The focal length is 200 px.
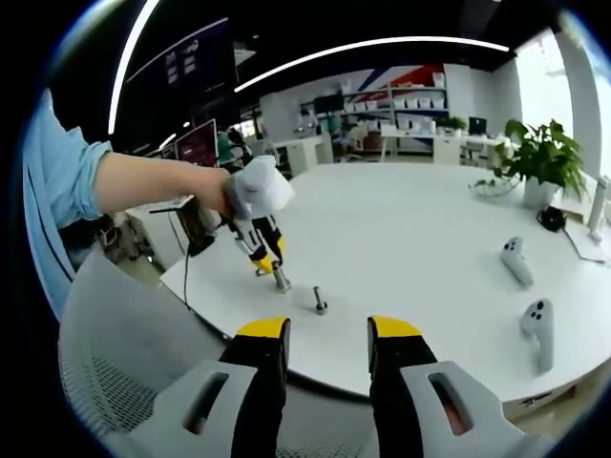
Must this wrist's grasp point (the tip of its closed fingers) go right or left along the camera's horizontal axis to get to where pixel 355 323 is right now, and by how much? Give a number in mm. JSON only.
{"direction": "right", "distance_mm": 45}

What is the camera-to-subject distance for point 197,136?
0.718m

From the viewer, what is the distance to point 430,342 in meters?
0.232

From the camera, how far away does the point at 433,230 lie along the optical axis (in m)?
0.472

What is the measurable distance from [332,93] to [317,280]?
5.883m

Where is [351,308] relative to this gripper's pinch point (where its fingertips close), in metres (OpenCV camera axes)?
(0.042, 0.080, 0.196)

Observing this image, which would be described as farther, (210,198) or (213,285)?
(213,285)

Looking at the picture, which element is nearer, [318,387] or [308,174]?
[318,387]

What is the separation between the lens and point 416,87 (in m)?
3.704

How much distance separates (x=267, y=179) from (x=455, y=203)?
62.6 cm

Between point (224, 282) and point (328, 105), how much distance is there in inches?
160.18

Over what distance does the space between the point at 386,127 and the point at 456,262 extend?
9.457 ft

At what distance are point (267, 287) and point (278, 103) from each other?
6.260 m

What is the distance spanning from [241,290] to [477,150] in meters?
4.726

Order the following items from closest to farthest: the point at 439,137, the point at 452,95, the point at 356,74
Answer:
the point at 439,137, the point at 452,95, the point at 356,74

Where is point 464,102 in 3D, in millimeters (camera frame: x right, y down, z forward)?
(3521, -3118, 3256)

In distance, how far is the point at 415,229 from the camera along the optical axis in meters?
0.491

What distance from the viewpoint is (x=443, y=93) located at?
11.302 feet

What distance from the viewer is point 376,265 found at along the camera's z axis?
0.405 metres

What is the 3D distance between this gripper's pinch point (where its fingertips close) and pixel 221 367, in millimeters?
87

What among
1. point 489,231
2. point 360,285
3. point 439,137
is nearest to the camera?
point 360,285

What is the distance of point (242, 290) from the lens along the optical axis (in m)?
0.407

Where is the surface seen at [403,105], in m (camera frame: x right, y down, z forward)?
(2.103, -3.164, 4.128)

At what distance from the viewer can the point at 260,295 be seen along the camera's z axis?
389 mm

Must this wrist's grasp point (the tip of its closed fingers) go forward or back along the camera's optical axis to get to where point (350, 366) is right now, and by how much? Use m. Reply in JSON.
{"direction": "forward", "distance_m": 0.103}

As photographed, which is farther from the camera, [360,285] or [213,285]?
[213,285]

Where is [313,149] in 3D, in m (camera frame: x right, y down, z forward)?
(-0.138, -1.588, 3.774)
